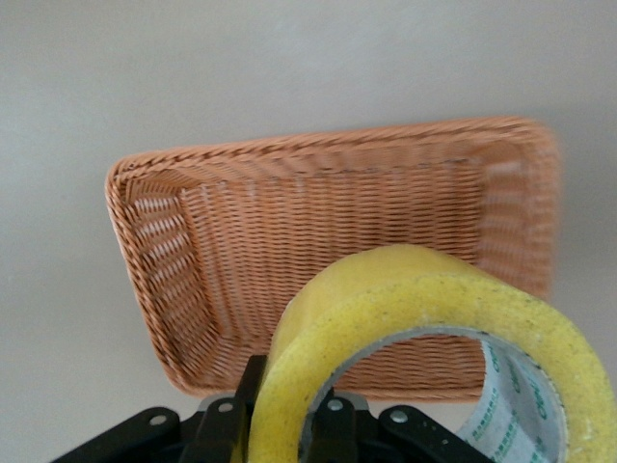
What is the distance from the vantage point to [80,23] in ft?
1.03

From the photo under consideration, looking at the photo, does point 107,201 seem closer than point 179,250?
Yes

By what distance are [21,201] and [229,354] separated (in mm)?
270

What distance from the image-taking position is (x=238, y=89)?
318 mm

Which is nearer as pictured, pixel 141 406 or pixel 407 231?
pixel 407 231

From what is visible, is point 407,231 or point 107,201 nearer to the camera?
point 107,201

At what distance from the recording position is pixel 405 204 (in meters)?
0.33

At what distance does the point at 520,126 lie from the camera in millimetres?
246

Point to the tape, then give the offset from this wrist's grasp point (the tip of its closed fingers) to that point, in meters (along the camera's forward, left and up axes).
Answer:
[435, 290], offset (-0.059, -0.045, 0.047)

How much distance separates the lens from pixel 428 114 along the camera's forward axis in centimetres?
30.7

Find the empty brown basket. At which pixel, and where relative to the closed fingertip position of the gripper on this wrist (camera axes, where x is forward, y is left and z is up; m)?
[288, 222], offset (0.188, 0.011, 0.075)

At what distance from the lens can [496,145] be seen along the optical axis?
0.877 feet

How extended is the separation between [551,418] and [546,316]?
0.123 feet

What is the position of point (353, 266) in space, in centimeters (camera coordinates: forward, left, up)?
(13.6, -1.5, -1.1)

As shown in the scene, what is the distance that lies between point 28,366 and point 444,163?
550 millimetres

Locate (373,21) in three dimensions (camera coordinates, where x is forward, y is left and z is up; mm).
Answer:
(287, -48, 166)

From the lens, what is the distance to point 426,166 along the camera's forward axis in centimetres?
31.7

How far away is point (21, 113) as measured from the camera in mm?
351

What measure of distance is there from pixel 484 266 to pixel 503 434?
21.7 cm
